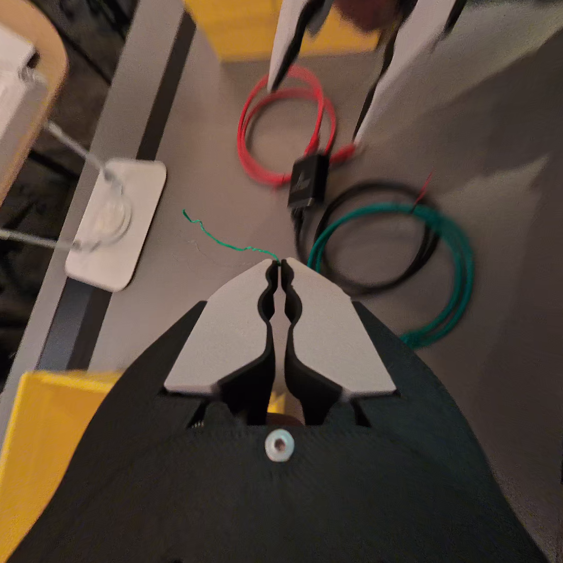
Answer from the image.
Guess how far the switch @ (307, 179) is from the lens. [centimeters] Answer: ~27.3 centimeters.
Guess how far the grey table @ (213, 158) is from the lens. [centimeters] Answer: ~38.2 centimeters.
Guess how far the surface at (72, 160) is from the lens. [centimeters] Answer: ~171.6 centimeters.
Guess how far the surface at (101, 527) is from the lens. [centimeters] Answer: ~3.9 centimeters.
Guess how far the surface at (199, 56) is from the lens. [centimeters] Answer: ~43.4 centimeters.
